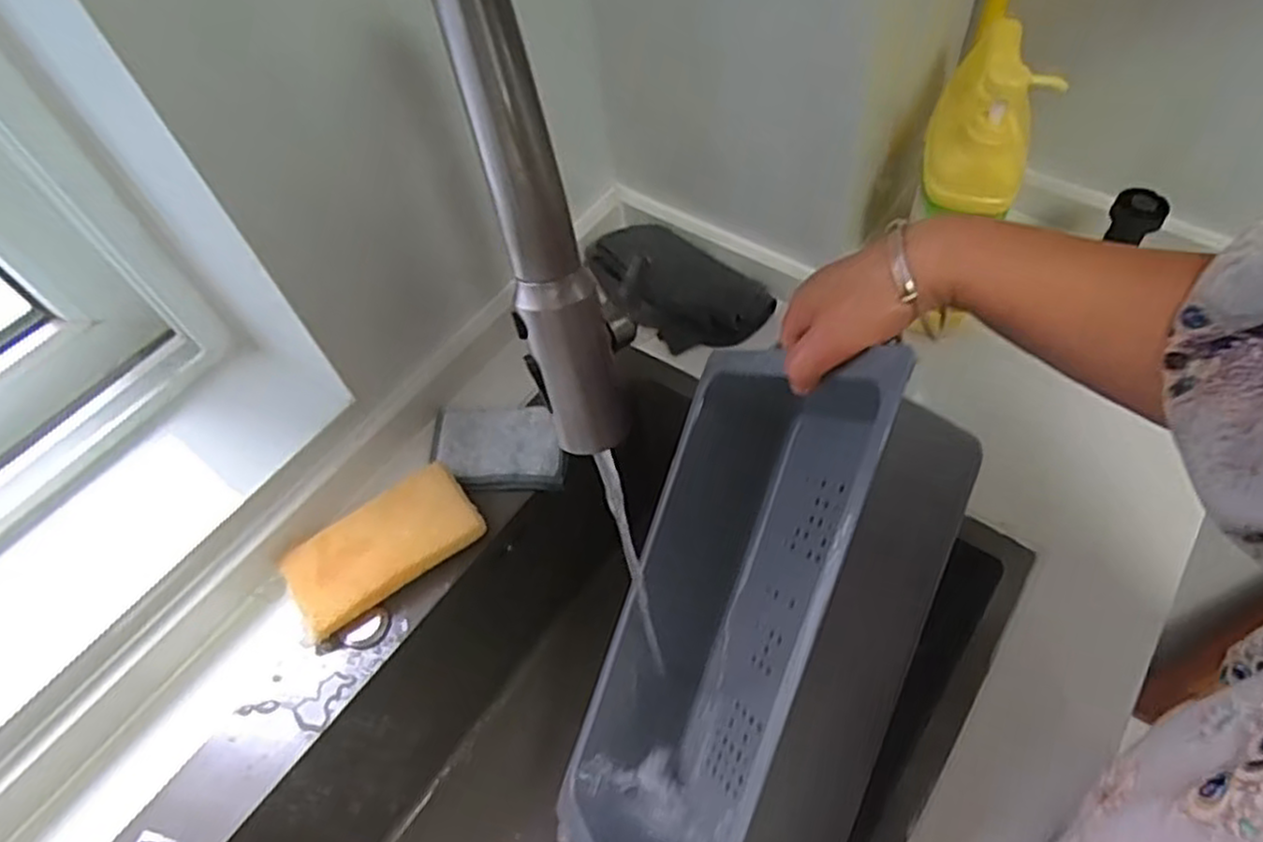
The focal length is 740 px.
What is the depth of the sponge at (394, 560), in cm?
59.9
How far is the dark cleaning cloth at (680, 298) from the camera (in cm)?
72.9
